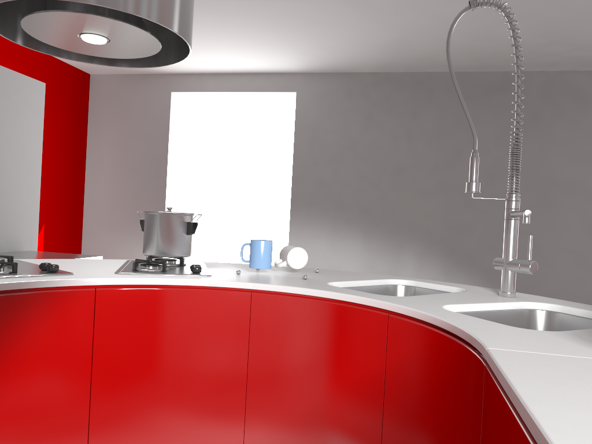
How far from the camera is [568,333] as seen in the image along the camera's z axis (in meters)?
1.03

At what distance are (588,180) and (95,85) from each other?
5222 millimetres

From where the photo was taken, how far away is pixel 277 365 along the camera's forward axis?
154cm

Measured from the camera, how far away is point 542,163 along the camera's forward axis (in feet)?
15.9

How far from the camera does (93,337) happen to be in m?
1.49

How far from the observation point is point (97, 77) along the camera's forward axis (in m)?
5.80

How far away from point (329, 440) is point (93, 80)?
5.44 metres

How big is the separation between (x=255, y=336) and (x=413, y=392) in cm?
53

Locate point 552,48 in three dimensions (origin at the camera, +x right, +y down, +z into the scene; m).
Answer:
(2.12, -1.43, 4.23)

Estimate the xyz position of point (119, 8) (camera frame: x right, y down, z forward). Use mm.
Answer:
(-502, -608, 1462)

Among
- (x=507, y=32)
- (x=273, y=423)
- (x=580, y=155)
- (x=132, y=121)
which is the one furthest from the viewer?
(x=132, y=121)

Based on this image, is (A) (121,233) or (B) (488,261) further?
(A) (121,233)

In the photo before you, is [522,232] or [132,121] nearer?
[522,232]

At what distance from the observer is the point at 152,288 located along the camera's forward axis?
1554 mm

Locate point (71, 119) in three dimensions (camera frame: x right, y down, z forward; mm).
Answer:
(-2422, -1107, 5529)

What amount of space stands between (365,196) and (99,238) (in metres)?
3.01

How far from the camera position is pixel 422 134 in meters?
5.06

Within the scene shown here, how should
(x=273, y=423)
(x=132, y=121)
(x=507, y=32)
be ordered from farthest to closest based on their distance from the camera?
(x=132, y=121), (x=507, y=32), (x=273, y=423)

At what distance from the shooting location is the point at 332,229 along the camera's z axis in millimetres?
5240

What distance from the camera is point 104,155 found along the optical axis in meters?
5.77

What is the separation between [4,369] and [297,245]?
4.07m

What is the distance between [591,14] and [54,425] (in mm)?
3982
